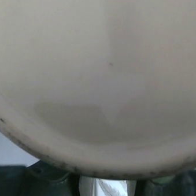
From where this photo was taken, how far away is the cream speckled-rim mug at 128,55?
74mm.

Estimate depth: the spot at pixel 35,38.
77mm.

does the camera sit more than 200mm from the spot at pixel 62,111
No.

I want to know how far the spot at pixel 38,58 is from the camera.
78mm.

